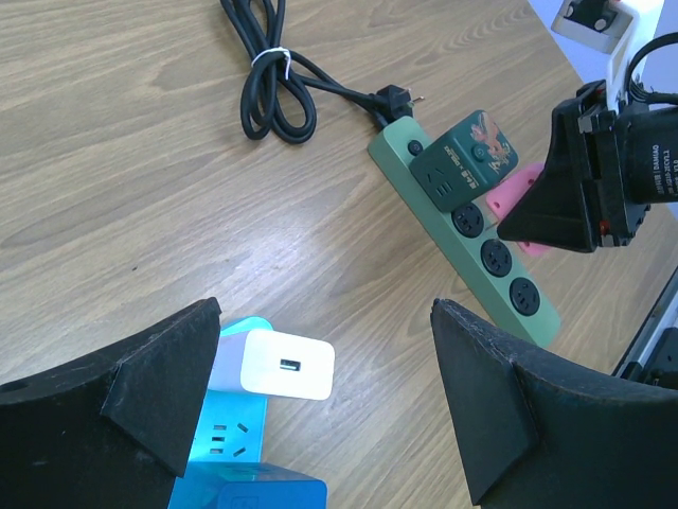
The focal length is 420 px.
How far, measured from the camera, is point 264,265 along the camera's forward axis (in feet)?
1.033

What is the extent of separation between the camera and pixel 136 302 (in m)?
0.271

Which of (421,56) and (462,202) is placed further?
(421,56)

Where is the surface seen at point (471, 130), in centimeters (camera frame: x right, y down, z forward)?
(10.1, -10.0, 32.0)

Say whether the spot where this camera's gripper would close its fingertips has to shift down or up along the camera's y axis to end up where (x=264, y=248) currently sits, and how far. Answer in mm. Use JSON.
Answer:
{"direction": "up", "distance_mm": 25}

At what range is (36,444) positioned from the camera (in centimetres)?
6.2

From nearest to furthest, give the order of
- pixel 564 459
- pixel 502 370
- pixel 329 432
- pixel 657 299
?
pixel 564 459 < pixel 502 370 < pixel 329 432 < pixel 657 299

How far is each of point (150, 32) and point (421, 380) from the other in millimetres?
357

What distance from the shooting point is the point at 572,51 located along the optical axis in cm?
59.7

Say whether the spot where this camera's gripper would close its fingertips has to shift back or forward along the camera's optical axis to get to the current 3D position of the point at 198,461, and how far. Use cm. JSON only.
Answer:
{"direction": "forward", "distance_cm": 7.8}

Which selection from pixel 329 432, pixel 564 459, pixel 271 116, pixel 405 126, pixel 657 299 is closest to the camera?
pixel 564 459

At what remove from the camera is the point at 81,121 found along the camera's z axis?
287 millimetres

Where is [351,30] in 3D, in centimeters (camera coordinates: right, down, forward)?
(0.9, -23.7, 42.4)

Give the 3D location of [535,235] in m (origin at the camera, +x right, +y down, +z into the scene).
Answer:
(0.146, -0.018, 0.310)

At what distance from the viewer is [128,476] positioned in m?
0.089

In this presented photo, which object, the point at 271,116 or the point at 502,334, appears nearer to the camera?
the point at 502,334

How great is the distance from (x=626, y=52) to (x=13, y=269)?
1.222 feet

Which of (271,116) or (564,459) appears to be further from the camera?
(271,116)

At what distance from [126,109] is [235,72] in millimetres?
97

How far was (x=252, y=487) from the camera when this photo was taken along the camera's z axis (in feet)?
0.603

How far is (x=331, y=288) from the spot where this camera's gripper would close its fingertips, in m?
0.184

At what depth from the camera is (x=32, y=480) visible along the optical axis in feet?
0.209

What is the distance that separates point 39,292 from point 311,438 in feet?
0.655

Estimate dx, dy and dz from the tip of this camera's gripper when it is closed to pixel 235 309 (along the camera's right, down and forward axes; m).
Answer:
(-0.070, 0.019, 0.147)

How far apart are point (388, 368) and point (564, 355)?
0.210m

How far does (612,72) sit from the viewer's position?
22.8cm

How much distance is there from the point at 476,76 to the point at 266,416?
0.439 meters
